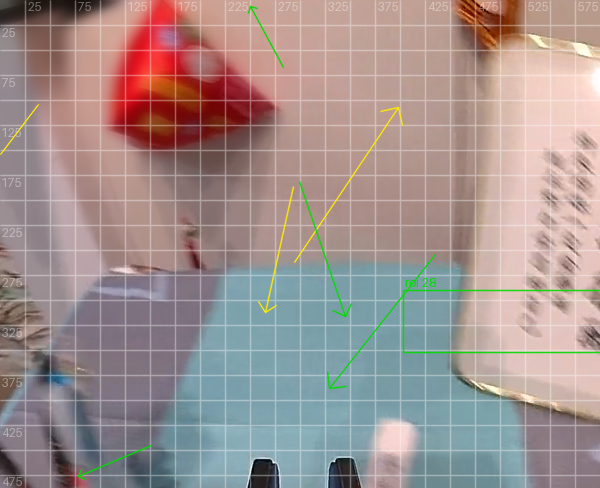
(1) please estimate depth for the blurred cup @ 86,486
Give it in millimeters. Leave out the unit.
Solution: 170
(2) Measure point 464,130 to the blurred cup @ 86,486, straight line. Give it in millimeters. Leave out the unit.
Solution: 541
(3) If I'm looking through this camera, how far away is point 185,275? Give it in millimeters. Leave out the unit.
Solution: 475
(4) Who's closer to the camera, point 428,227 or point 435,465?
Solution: point 435,465
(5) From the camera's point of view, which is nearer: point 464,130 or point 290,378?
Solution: point 290,378
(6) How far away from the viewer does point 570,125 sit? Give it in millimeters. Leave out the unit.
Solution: 247
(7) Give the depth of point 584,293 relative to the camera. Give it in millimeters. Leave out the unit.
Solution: 251
